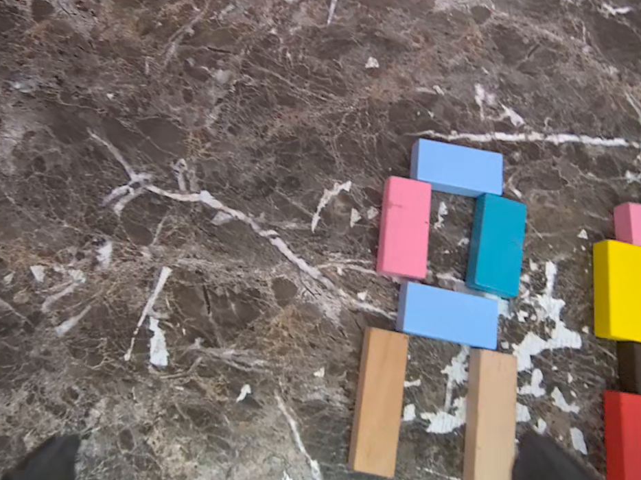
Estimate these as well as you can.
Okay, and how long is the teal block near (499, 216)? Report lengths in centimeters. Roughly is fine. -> 6
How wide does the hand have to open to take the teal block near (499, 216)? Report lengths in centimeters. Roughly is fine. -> 3
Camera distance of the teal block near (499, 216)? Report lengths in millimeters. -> 309
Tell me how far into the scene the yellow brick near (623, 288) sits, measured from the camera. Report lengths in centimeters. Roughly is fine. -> 30
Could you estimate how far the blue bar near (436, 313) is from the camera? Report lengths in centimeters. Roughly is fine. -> 29
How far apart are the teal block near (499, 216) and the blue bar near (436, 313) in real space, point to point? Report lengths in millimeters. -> 78
